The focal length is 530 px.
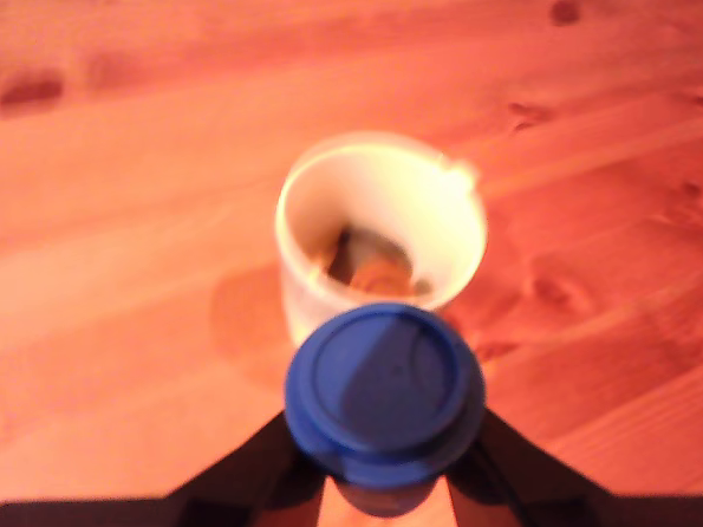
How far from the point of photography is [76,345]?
0.25 metres

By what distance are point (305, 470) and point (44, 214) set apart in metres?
0.25

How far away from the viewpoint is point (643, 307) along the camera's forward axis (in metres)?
0.31

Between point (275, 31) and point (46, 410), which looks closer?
point (46, 410)

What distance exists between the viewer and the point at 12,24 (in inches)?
13.86

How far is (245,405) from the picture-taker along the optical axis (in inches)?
9.66

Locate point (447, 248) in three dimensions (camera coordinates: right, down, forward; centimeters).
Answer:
(4.2, -0.6, 23.4)

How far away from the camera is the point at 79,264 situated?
270 millimetres

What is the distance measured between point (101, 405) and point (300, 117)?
207 millimetres

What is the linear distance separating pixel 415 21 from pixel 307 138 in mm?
156

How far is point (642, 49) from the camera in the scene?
44.7cm

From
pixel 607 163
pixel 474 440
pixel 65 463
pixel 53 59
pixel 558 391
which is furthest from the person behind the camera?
pixel 607 163

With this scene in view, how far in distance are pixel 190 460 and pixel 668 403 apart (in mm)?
240

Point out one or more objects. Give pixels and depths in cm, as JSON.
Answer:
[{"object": "dark blue coffee capsule", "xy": [383, 388], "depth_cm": 9.3}]

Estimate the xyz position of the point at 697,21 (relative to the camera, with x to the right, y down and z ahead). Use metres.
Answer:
(0.315, -0.220, 0.485)

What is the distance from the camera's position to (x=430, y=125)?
0.36 meters

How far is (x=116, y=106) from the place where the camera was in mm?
328

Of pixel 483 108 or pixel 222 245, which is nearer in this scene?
pixel 222 245
